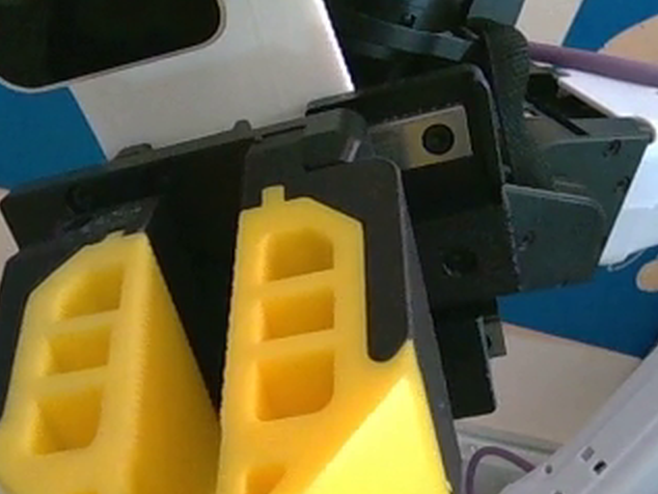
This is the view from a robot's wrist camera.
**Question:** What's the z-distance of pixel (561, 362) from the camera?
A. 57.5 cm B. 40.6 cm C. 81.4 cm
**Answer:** C. 81.4 cm

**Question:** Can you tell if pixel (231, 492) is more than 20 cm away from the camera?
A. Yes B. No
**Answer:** B. No

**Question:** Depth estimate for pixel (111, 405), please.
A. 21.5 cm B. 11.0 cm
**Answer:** B. 11.0 cm

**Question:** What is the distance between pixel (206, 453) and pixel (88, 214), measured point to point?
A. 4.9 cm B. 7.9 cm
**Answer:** A. 4.9 cm

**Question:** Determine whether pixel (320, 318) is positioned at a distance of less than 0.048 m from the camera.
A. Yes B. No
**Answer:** B. No

